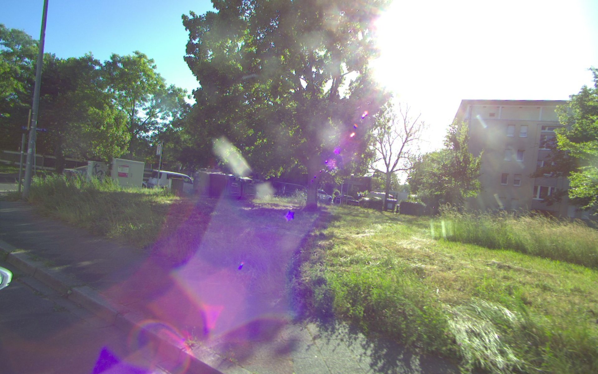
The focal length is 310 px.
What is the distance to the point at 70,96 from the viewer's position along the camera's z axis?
23.0 m

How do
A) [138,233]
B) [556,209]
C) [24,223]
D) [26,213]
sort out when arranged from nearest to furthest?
[138,233], [24,223], [26,213], [556,209]

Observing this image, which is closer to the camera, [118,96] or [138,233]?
[138,233]

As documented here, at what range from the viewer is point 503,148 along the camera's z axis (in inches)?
1373

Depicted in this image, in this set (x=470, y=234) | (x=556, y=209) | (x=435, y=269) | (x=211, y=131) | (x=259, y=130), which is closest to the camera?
(x=435, y=269)

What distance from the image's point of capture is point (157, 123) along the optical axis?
28.2m

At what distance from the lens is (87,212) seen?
7271mm

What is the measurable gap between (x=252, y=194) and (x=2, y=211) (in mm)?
14537

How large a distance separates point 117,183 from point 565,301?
659 inches

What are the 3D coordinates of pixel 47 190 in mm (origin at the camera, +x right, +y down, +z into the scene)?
(-8460, -168, 10269)

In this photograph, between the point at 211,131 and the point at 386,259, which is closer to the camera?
the point at 386,259

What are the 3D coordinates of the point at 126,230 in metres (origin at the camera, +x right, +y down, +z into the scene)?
(-3.58, 0.70, 6.33)

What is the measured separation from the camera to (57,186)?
10.6 m

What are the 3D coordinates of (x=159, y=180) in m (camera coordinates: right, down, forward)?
(-9.27, -0.96, 20.30)

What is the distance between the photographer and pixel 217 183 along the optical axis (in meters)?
19.1

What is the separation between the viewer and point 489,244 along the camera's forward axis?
9.69m

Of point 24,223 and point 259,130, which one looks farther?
point 259,130

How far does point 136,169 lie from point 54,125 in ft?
41.0

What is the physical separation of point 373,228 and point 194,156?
27.1 metres

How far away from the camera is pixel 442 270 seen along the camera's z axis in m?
5.64

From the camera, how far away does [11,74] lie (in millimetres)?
22404

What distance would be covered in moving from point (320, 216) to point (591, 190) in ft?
33.6

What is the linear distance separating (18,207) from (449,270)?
1109 cm
